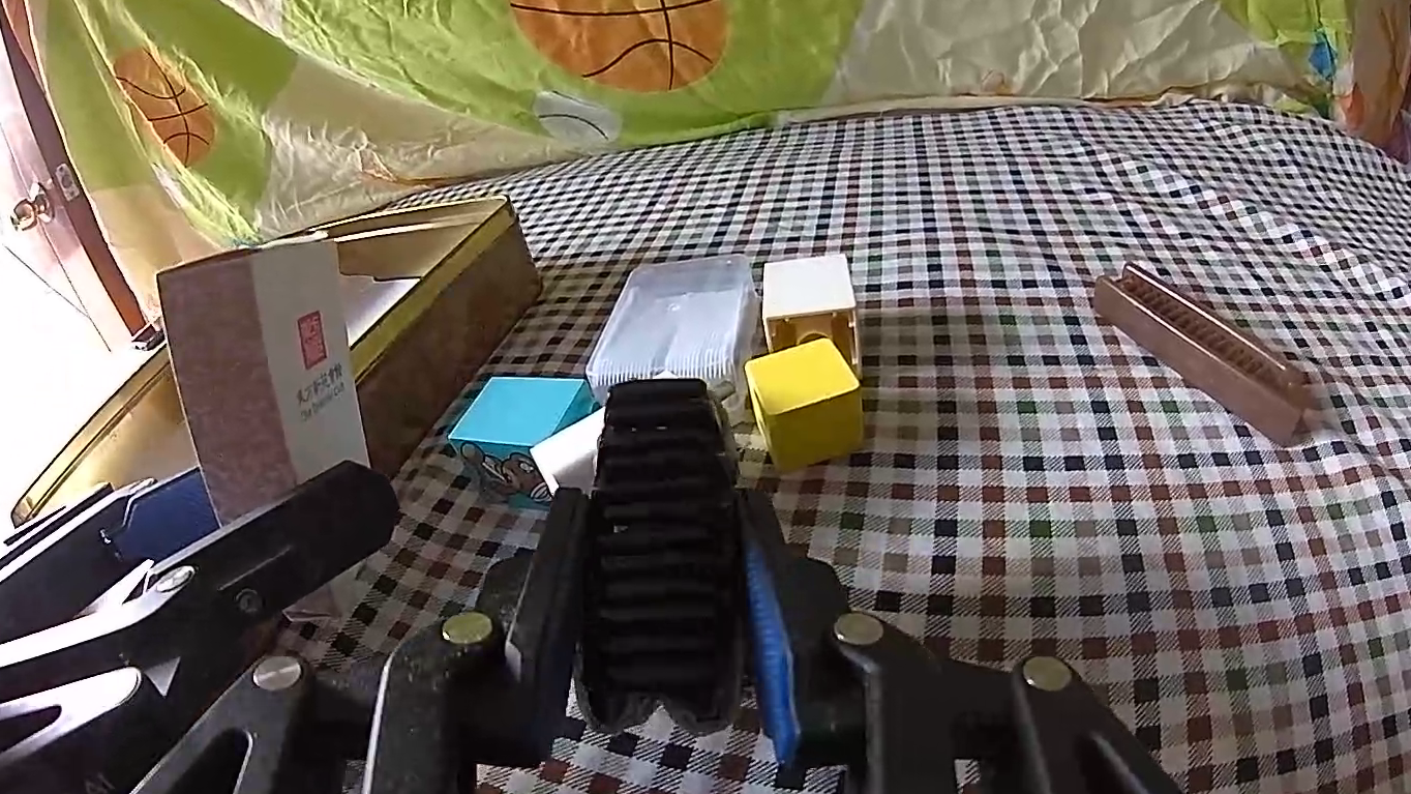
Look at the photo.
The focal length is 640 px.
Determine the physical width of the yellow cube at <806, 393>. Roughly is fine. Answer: 3 cm
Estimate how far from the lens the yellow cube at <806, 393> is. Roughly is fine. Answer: 18 cm
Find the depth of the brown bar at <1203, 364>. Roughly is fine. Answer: 15 cm
